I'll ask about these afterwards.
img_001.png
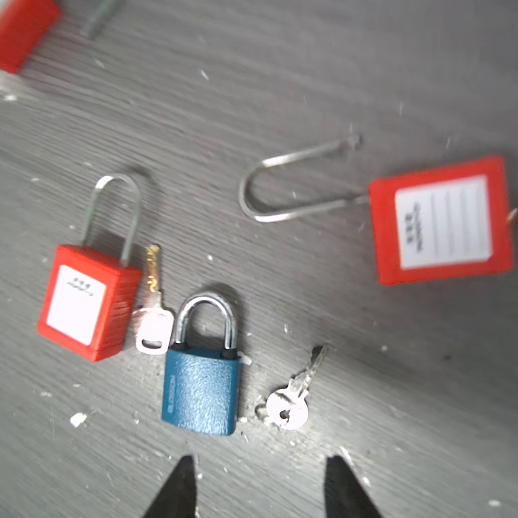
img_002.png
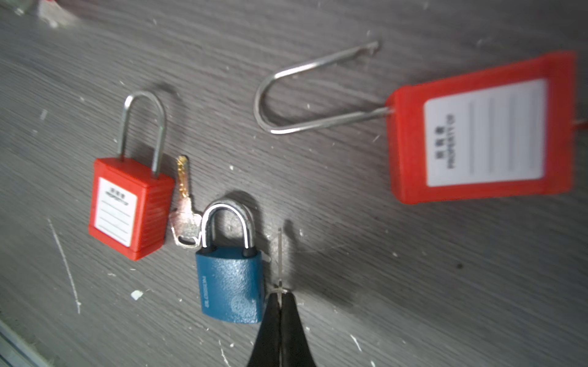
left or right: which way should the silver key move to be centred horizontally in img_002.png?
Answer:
Right
